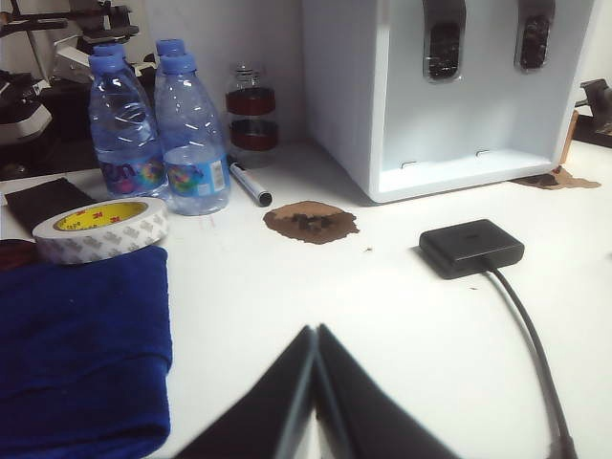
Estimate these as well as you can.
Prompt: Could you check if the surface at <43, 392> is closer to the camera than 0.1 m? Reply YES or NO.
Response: NO

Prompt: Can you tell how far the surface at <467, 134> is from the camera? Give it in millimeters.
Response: 529

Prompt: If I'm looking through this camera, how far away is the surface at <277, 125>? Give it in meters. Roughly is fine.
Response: 0.67

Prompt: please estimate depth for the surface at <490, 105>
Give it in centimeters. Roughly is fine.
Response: 51

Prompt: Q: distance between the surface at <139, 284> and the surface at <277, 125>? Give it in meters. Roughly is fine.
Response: 0.39

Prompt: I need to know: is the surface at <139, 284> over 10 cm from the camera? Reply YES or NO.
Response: YES

